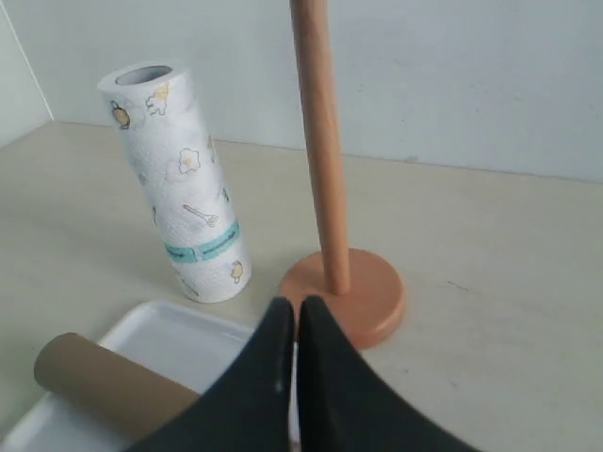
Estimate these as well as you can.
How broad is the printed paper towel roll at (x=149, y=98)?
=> 7.4 cm
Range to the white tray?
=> 45.7 cm
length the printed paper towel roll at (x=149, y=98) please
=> 25.1 cm
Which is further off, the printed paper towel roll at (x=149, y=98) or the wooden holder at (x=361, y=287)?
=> the wooden holder
